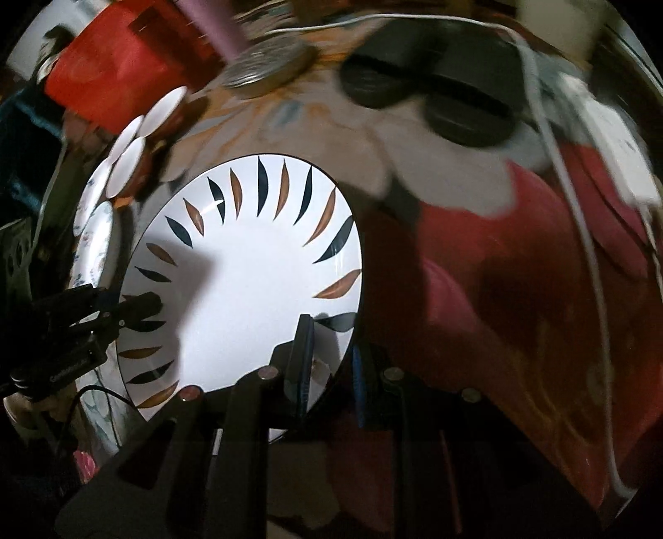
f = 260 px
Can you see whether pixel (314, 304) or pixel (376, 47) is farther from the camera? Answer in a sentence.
It's pixel (376, 47).
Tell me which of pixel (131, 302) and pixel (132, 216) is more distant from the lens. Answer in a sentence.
That's pixel (132, 216).
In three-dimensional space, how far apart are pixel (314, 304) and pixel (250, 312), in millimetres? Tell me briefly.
Just about 47 mm.
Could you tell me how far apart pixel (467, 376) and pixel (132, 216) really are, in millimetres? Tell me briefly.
~463 mm
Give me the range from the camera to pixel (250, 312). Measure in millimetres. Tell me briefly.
Depth: 155 mm.
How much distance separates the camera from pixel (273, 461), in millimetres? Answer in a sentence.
It's about 163 mm away.
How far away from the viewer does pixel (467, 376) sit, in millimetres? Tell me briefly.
Estimated at 143 mm.
